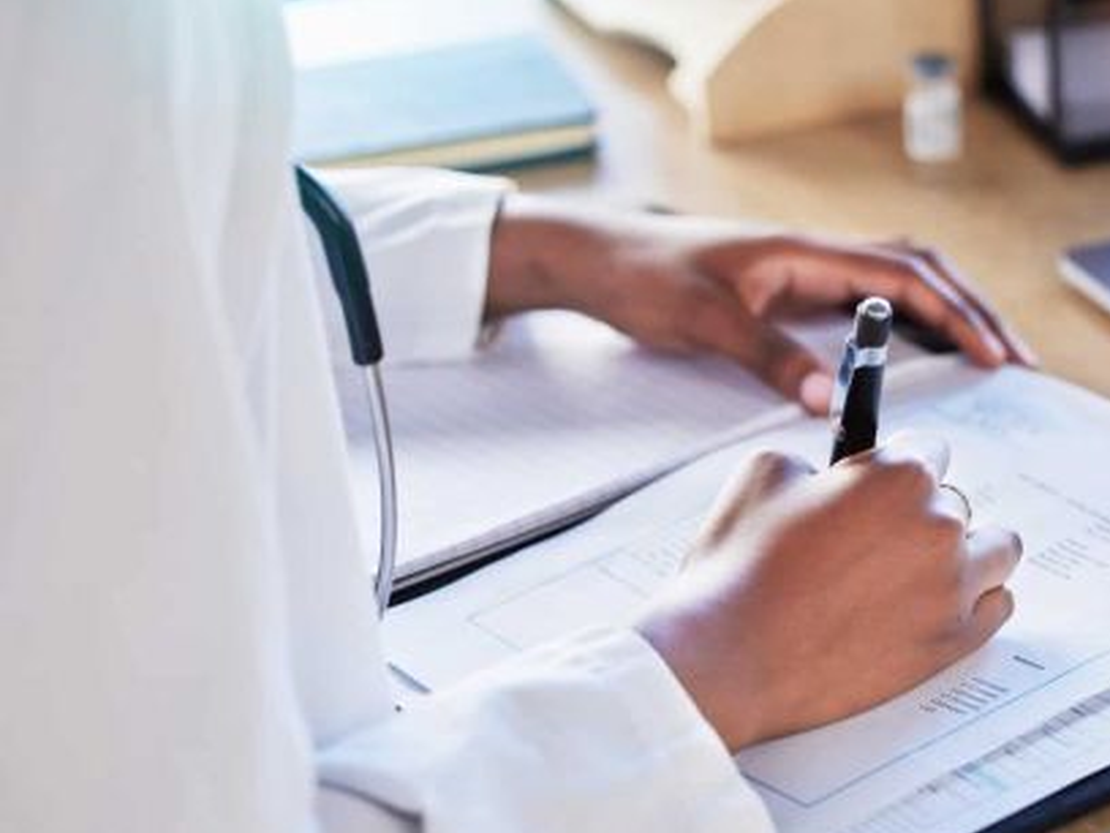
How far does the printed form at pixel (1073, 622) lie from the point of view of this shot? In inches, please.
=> 42.2 in.
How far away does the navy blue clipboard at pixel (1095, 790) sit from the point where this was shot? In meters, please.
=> 0.998 m.
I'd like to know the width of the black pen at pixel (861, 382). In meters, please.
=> 0.014 m.
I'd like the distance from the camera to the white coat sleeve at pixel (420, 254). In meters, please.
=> 1.289 m.
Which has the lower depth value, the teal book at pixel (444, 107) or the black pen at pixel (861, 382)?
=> The black pen.
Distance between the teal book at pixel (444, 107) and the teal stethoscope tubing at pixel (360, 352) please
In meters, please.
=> 0.419 m.
